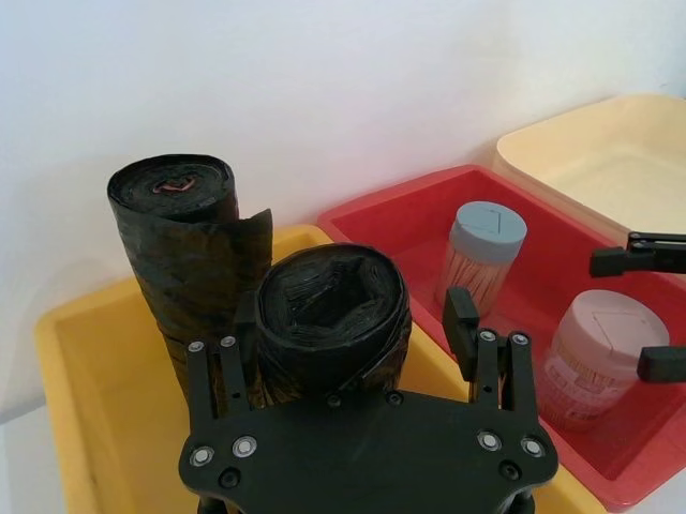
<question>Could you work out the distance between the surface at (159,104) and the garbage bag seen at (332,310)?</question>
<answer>15.9 centimetres</answer>
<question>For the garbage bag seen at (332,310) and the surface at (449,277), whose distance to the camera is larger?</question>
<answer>the surface at (449,277)</answer>
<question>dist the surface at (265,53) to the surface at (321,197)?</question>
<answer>11.5 centimetres</answer>
